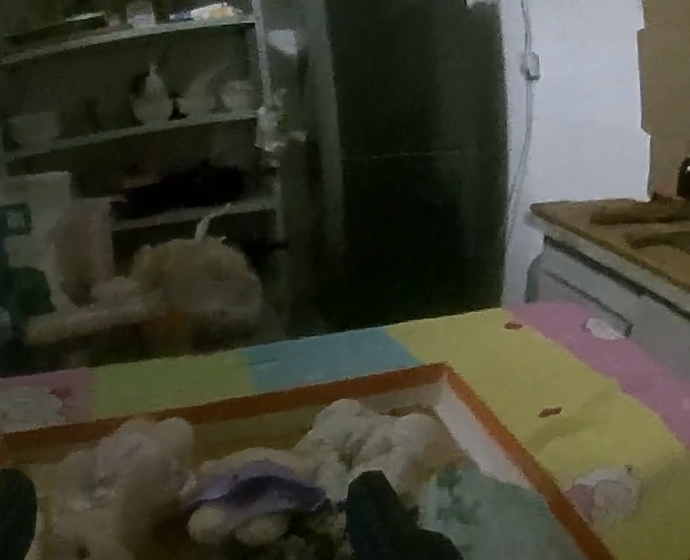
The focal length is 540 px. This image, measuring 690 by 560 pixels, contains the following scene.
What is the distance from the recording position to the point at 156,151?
2.013m

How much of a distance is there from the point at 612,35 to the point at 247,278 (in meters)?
1.363

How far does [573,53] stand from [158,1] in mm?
1580

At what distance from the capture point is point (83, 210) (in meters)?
1.314

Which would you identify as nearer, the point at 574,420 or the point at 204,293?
the point at 574,420

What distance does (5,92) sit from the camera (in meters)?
1.668

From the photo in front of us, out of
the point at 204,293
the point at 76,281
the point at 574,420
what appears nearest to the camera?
the point at 574,420

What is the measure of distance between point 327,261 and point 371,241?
225mm

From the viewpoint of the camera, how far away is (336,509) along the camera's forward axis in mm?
211

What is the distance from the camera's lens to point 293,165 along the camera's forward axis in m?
2.194

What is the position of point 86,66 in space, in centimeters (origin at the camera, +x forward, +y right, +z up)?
(182.1, -94.2, 86.0)

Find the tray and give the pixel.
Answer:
(534, 482)

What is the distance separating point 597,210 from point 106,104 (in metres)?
1.700

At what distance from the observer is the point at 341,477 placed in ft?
0.854

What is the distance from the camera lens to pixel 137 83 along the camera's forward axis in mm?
1877

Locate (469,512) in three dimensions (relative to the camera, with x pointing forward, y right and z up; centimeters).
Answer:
(18.3, 4.9, -8.2)

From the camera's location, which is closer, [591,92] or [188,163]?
[591,92]

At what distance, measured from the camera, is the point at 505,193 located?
2.139 m
